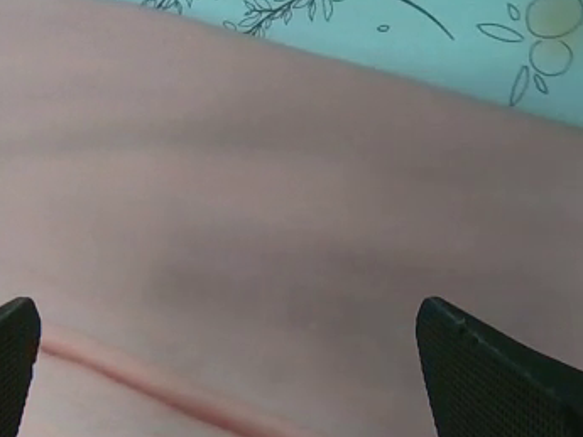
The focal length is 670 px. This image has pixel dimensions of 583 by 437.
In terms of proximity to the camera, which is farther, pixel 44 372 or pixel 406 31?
pixel 44 372

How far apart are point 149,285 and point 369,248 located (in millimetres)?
71

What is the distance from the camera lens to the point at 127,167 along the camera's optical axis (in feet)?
0.670

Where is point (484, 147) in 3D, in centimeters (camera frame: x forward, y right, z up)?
(17.5, 4.9, 1.8)

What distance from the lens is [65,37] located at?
0.670 ft

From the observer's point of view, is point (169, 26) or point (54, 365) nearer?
point (169, 26)

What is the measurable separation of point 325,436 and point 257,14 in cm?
12.4

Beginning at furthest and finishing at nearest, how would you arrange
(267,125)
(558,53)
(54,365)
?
(54,365), (267,125), (558,53)

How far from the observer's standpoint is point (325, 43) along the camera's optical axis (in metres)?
0.183

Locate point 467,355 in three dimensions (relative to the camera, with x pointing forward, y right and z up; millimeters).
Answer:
(120, 31, -24)

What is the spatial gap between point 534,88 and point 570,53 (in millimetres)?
11

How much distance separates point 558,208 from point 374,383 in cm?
6.9

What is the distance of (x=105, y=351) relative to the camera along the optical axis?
0.215 m

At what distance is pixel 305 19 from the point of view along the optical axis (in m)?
0.183

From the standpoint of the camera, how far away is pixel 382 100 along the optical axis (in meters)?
0.180

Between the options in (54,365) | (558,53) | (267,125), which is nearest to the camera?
(558,53)

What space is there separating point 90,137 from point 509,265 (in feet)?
0.424

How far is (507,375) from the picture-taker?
0.337 feet

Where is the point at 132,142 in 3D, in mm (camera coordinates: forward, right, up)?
(203, -49, 23)

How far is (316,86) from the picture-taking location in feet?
0.606

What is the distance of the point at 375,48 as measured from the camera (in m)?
0.179

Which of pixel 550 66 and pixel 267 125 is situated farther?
pixel 267 125

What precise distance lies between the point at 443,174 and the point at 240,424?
0.320 feet
